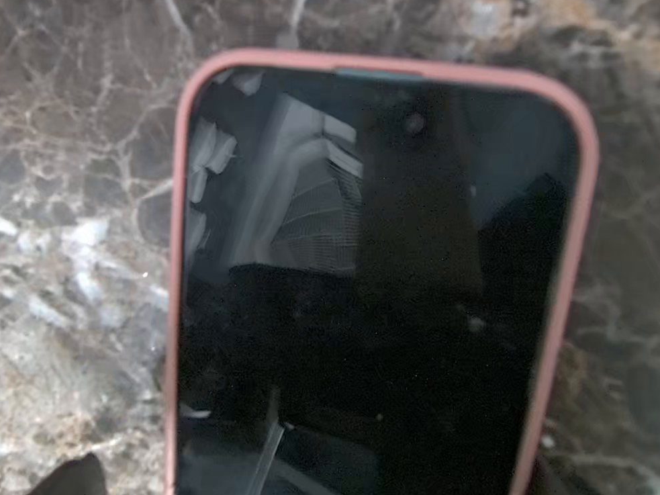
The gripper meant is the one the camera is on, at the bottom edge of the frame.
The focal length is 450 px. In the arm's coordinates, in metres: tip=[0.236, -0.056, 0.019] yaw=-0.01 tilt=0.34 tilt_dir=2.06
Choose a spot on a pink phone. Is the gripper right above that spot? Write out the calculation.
Pink phone: pixel (374, 320)
Spot straight below the gripper: (310, 471)
Offset right in the picture ≈ 0.013 m
Offset up in the picture ≈ 0.033 m
Picture right, in the arm's axes = (cos(yaw), sin(yaw)) = (cos(-0.01), sin(-0.01)) = (1.000, -0.010)
Picture up, in the arm's axes = (-sin(yaw), cos(yaw)) = (0.010, 1.000)
Move = offset right × picture right + offset up × picture up = 0.013 × (1.000, -0.010) + 0.033 × (0.010, 1.000) = (0.013, 0.033) m
Target = tip + move = (0.236, -0.056) + (0.013, 0.033) = (0.249, -0.023) m
Distance to move = √(0.013² + 0.033²) = 0.035 m
Lined up (within 0.02 m)? 0.035 ≥ 0.02, so no
